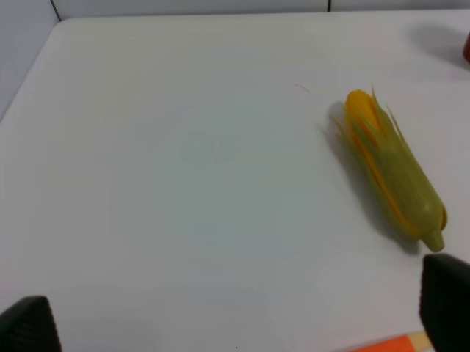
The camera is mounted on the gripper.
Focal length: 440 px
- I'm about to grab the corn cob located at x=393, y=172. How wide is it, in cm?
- 4.8 cm
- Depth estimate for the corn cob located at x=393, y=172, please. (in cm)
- 41.5 cm
